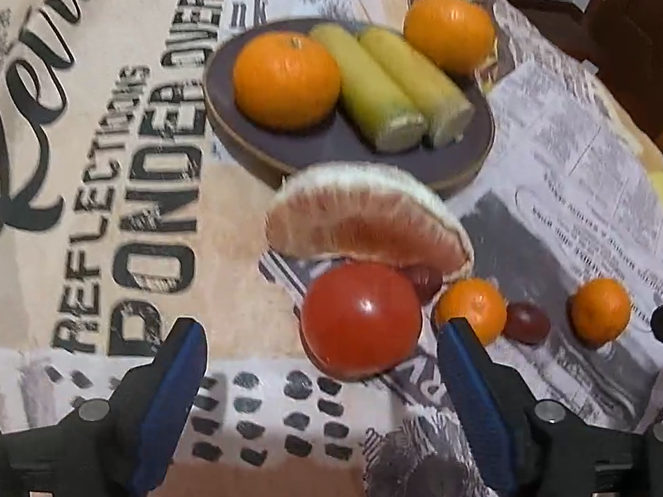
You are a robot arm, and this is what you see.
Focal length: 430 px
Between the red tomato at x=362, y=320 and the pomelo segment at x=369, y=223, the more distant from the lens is the pomelo segment.
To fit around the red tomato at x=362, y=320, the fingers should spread 1.9 inches.
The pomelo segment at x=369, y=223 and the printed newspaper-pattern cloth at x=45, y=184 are 7.1 inches apart.
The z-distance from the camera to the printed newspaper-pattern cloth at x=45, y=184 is 8.1 inches.
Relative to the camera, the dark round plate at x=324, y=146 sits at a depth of 9.8 inches.
